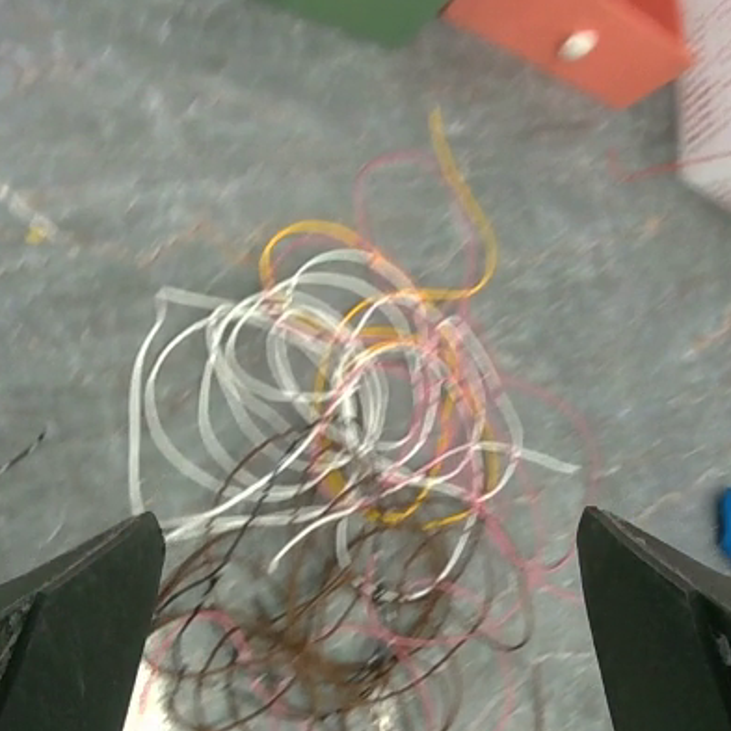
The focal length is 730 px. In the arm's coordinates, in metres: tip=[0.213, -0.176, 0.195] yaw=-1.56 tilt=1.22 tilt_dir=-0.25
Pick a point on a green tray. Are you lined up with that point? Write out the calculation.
Green tray: at (389, 19)
Going straight down, the gripper lands at: (116, 583)
Gap right in the image ≈ 0.114 m
Gap up in the image ≈ 0.315 m
Image right, in the arm's axes = (cos(yaw), sin(yaw)) = (cos(-1.56), sin(-1.56)) = (0.011, -1.000)
Image up, in the arm's axes = (-sin(yaw), cos(yaw)) = (1.000, 0.011)
Move = gap right × image right + gap up × image up = 0.114 × (0.011, -1.000) + 0.315 × (1.000, 0.011) = (0.316, -0.111) m
Target = tip + move = (0.213, -0.176) + (0.316, -0.111) = (0.529, -0.287) m
Distance to move = √(0.316² + (-0.111)²) = 0.335 m
Lined up (within 0.02 m)? 0.335 ≥ 0.02, so no
